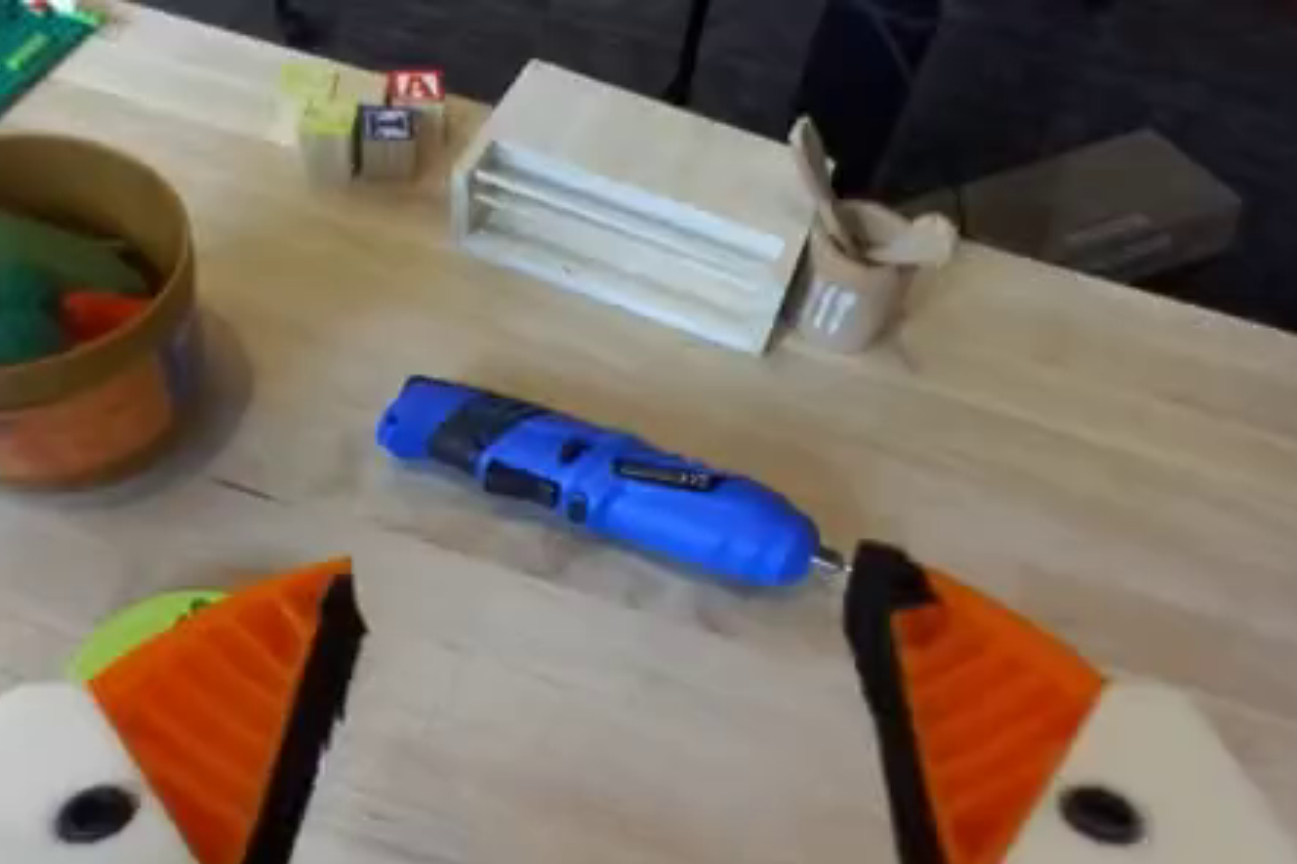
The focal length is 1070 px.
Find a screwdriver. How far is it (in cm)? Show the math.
Location: (598, 484)
Edges: (594, 535), (630, 436)
Size in the image = √((630 − 594)² + (535 − 436)²) = 105 px
Physical size ≈ 4.8 cm
Depth = focal length × physical size / size in the image = 1070 × 4.8 / 105 = 48.9 cm
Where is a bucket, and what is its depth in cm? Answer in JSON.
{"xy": [4, 308], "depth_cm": 42.0}
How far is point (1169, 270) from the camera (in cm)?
174.7
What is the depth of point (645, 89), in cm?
190.6
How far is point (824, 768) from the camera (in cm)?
45.9
